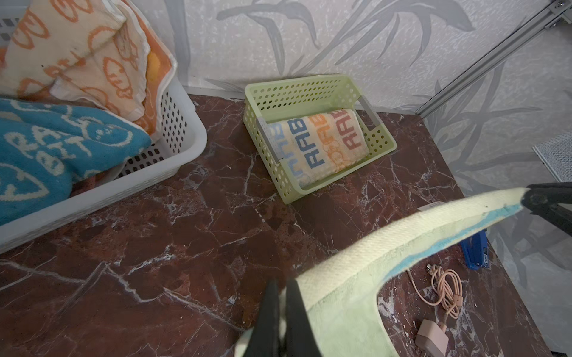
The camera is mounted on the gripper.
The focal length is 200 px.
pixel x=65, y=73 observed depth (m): 0.286
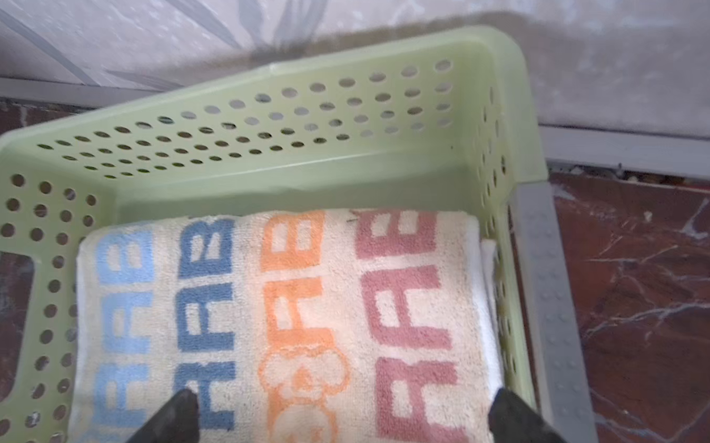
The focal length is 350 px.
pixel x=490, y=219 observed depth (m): 0.172
